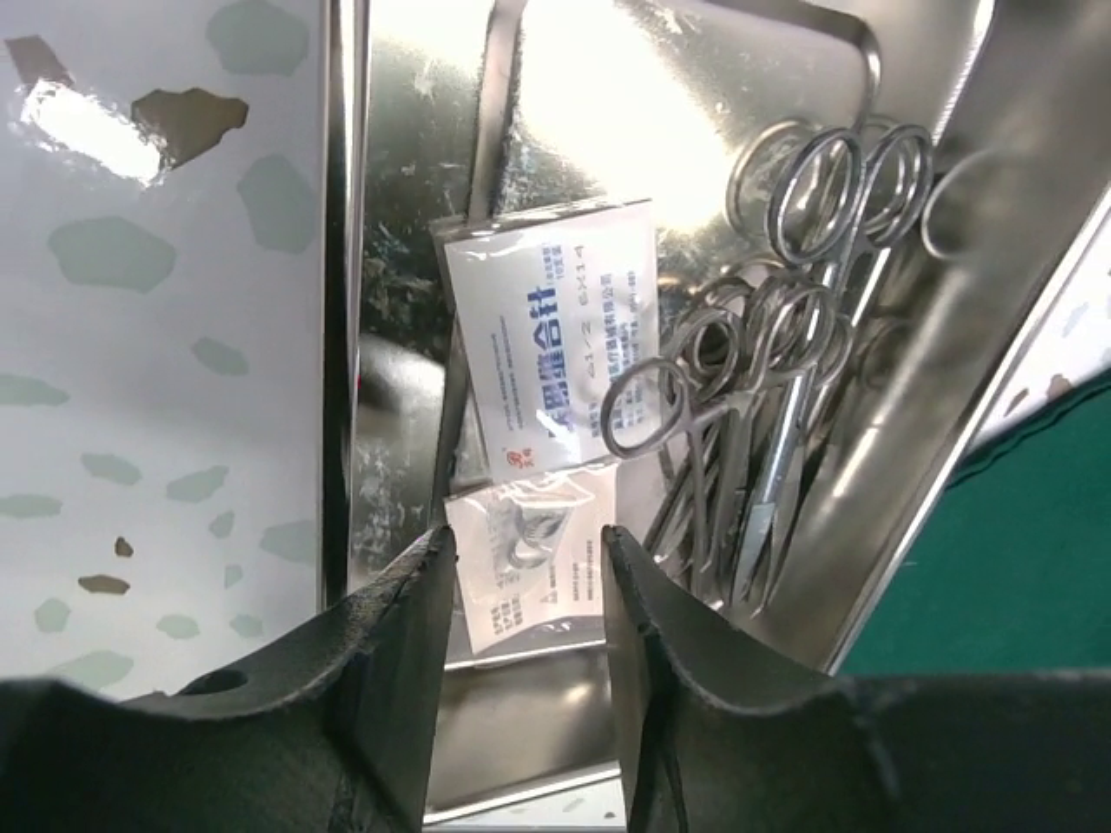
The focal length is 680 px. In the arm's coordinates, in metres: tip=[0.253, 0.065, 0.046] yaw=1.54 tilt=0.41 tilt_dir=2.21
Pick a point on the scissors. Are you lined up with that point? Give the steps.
Scissors: pixel (854, 229)
Spot straight below the gripper: (490, 443)
Offset right in the picture ~ 0.096 m
Offset up in the picture ~ 0.049 m
Picture right, in the arm's axes = (cos(yaw), sin(yaw)) = (cos(1.54), sin(1.54)) = (0.031, 1.000)
Picture up, in the arm's axes = (-sin(yaw), cos(yaw)) = (-1.000, 0.031)
Move = offset right * picture right + offset up * picture up = 0.096 * (0.031, 1.000) + 0.049 * (-1.000, 0.031) = (-0.046, 0.098) m
New position = tip + move = (0.253, 0.065) + (-0.046, 0.098) = (0.207, 0.163) m
Distance to move = sqrt((-0.046)**2 + 0.098**2) = 0.108 m
Lined up (within 0.02 m)? 0.108 >= 0.02, so no
